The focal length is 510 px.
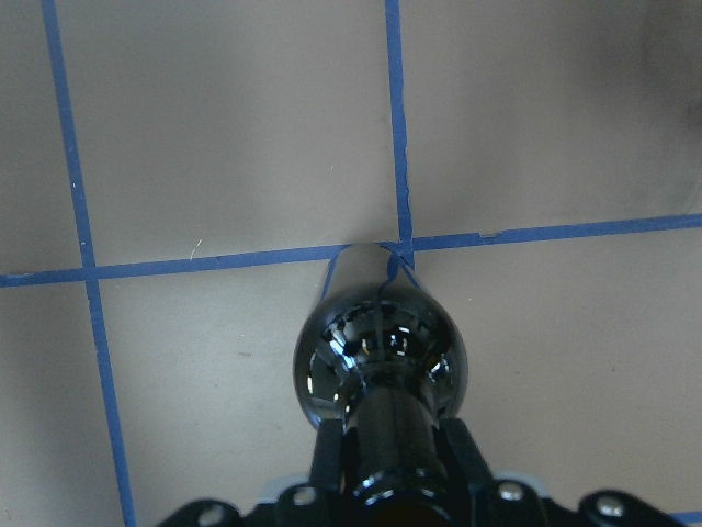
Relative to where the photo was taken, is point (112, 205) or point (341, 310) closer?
point (341, 310)

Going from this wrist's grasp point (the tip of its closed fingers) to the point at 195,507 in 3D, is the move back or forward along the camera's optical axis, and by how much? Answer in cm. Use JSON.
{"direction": "back", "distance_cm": 5.2}

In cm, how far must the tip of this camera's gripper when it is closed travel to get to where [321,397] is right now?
4.3

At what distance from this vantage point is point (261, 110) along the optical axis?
0.367 metres

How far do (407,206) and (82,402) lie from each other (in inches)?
11.79

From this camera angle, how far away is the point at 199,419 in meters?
0.403

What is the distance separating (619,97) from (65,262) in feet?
1.404

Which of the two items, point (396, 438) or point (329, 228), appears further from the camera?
point (329, 228)

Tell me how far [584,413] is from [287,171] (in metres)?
0.295

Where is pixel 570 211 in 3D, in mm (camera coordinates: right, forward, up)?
(157, 373, 36)

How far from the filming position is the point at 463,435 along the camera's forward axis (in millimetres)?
141

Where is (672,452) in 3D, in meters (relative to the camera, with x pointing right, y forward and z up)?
(0.250, 0.399, -0.153)

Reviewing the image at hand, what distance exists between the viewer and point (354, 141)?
36.9 cm

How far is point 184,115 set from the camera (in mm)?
369

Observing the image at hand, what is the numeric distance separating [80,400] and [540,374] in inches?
14.29

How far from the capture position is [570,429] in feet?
1.307

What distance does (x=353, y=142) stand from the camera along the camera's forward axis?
0.369 meters

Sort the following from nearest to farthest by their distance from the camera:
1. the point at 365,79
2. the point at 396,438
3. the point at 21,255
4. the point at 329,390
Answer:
the point at 396,438 → the point at 329,390 → the point at 365,79 → the point at 21,255

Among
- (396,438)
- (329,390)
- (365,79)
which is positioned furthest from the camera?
(365,79)

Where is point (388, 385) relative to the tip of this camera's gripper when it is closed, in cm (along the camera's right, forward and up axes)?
(0.0, 0.9, 1.8)

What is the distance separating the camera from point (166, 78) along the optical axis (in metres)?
0.365

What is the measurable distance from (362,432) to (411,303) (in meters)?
0.072

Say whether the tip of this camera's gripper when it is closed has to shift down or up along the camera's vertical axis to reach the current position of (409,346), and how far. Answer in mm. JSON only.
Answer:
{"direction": "up", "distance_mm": 28}

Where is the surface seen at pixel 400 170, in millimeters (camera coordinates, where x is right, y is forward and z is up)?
(32, 372, 66)

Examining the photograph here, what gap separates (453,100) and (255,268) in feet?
0.627

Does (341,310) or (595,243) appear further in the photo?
(595,243)

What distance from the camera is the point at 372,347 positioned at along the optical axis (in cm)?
18.8
